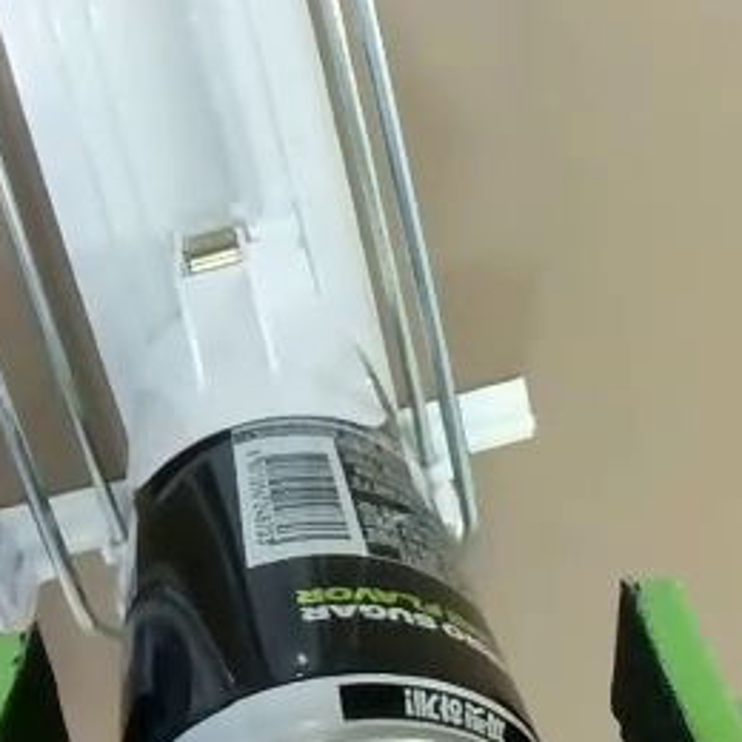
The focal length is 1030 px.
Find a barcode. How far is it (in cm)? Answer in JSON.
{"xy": [298, 500], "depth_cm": 13.6}
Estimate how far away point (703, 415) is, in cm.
26.8
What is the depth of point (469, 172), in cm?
23.6
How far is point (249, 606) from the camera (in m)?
0.119
